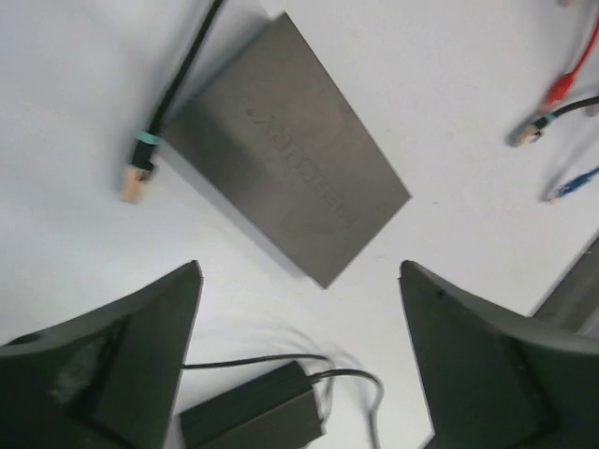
How wide do my fingers need to spread to hold the flat matte-black rectangular switch?
Answer:
10 centimetres
Checking: how far is the flat matte-black rectangular switch from my camera right now?
Answer:
23 centimetres
